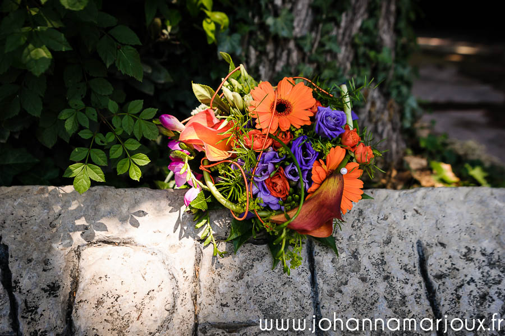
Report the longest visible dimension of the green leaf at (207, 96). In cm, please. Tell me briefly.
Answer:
Looks like 6.1 cm.
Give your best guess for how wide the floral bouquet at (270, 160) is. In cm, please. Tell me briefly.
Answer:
Something like 26.5 cm.
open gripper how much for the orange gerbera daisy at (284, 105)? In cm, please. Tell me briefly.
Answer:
roughly 8.3 cm
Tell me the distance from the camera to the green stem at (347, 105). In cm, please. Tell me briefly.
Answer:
Looks like 56.6 cm.
